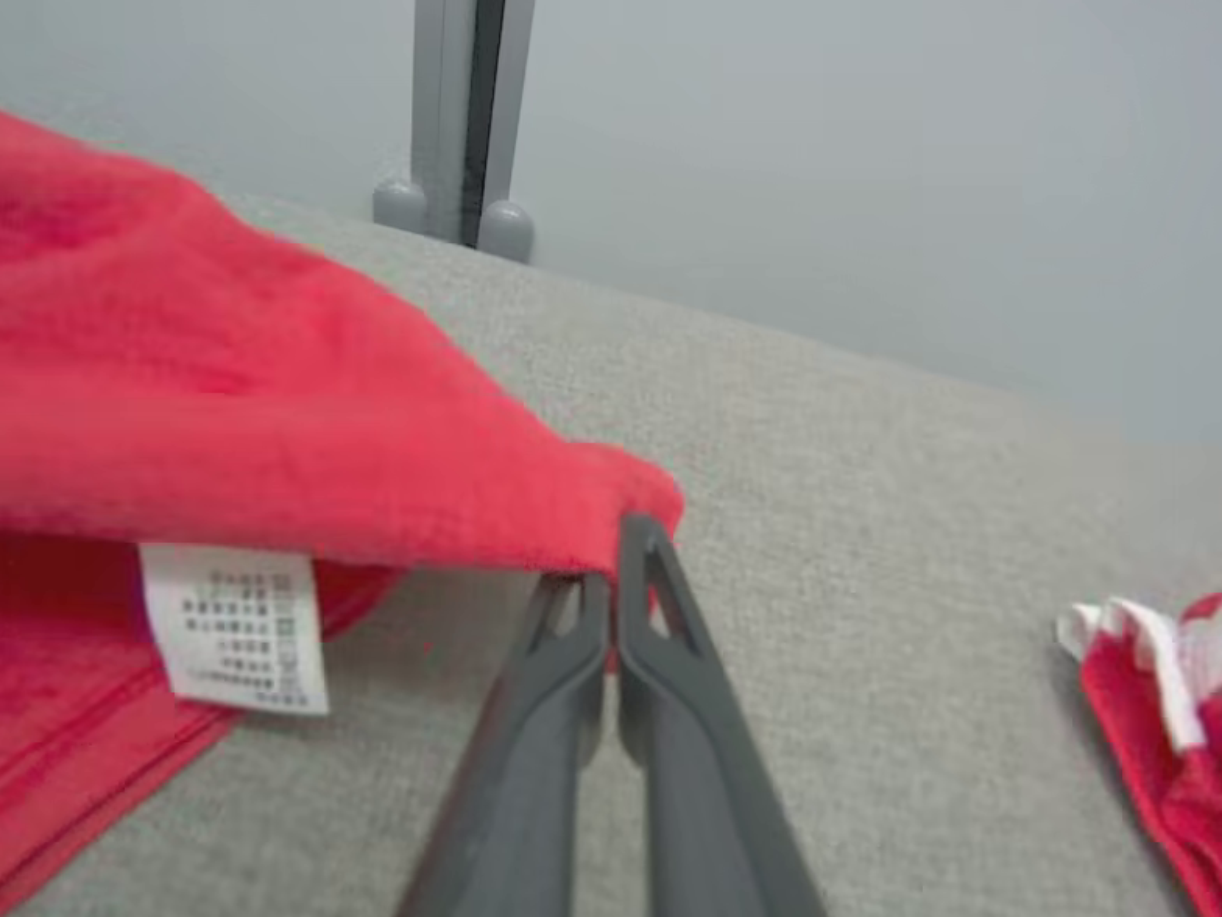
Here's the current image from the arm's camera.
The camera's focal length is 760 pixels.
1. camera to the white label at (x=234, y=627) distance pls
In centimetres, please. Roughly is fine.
11 centimetres
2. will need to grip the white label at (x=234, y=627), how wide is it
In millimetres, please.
27 millimetres
